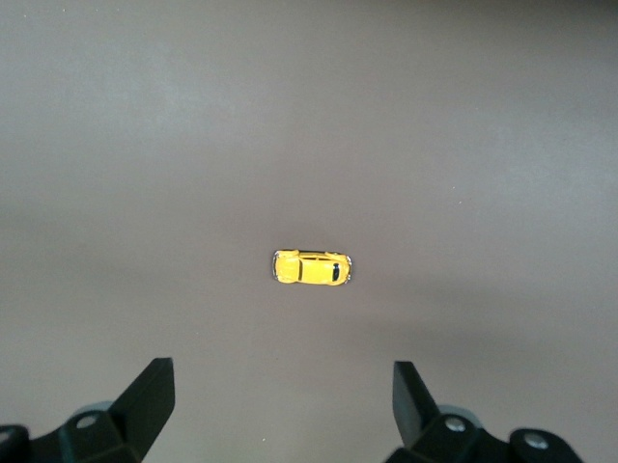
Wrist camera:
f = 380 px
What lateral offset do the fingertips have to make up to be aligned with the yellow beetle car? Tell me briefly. 16 mm right, more or less.
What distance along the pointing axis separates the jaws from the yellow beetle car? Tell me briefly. 355 mm from the fingertips.
